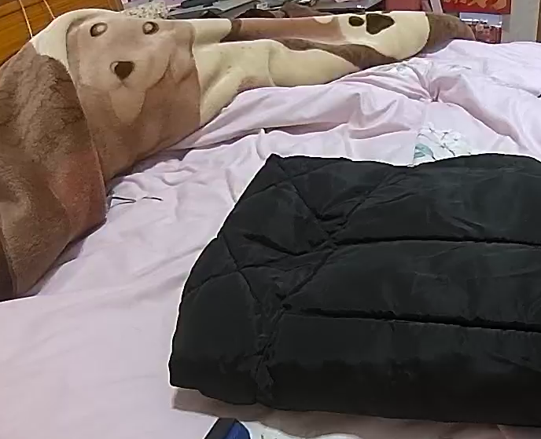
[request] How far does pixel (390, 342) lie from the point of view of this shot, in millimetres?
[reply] approximately 316 mm
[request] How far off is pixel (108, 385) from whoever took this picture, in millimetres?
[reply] approximately 422 mm
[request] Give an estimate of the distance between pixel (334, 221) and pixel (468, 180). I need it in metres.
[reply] approximately 0.125 m
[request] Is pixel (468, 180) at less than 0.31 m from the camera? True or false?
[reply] false
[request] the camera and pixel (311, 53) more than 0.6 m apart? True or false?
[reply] true
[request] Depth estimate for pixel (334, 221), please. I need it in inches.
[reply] approximately 17.0 in
